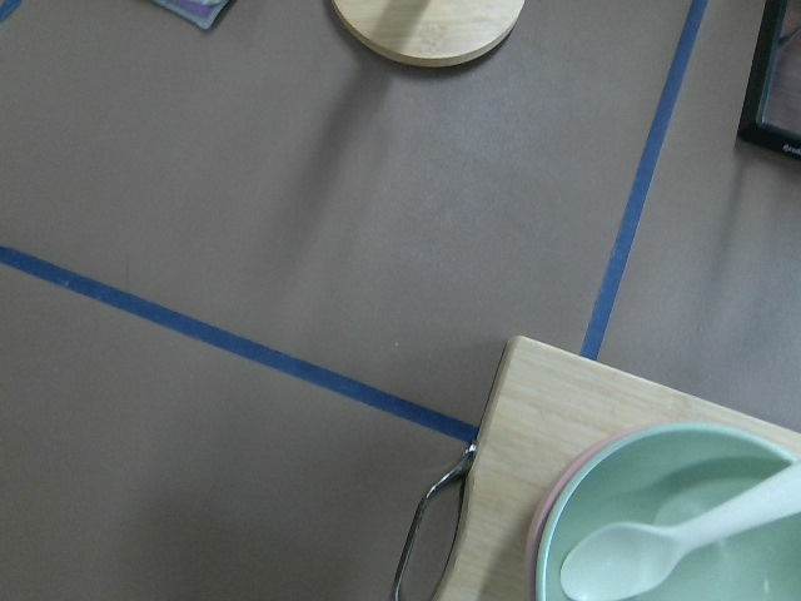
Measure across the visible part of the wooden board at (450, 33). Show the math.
Real size ≈ 9.7 cm
Edge pixels: (353, 33), (508, 33)
Size in pixels = 508 − 353 = 155 px
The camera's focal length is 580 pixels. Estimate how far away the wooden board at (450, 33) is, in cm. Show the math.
Depth = focal length × real size ÷ size in pixels = 580 × 9.7 ÷ 155 = 36.3 cm
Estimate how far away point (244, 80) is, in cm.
35.4
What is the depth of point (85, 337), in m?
0.316
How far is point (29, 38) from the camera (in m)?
0.349
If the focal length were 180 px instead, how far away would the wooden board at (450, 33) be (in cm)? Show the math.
Depth = focal length × real size ÷ size in pixels = 180 × 9.7 ÷ 155 = 11.3 cm
